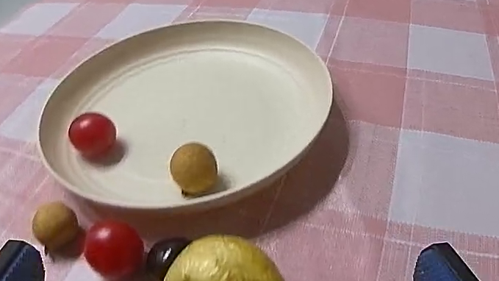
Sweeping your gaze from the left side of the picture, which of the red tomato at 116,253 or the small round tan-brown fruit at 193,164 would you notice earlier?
the red tomato
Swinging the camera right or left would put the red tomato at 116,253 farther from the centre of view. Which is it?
right
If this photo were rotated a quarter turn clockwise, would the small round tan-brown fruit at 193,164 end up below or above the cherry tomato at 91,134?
below
